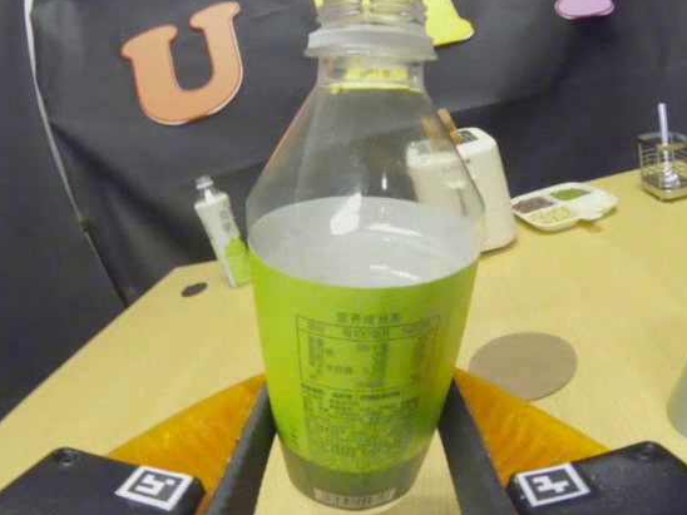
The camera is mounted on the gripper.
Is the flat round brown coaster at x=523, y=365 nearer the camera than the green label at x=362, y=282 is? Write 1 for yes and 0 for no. 0
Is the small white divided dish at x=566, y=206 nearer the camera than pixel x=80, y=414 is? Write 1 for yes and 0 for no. 0
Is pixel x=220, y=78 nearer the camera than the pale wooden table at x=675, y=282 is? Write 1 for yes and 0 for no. 0
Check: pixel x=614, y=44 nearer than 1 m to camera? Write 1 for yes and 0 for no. 1
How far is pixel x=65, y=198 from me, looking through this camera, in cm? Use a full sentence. From the viewpoint of this photo, pixel x=65, y=198 is 78.1 cm away.
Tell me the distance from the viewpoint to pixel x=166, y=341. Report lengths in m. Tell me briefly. Pixel x=166, y=341 lies at roughly 0.516 m from the camera.
